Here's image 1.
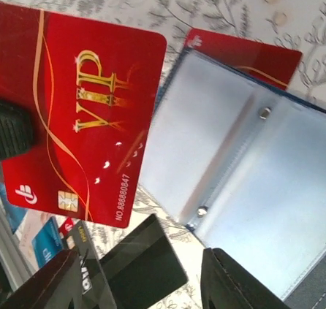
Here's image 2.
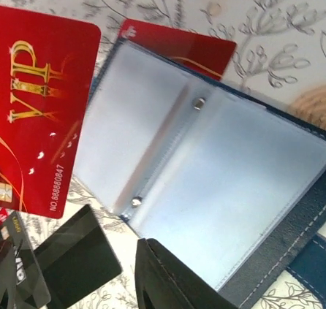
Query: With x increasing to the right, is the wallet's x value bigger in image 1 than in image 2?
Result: yes
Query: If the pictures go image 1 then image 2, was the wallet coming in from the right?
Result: yes
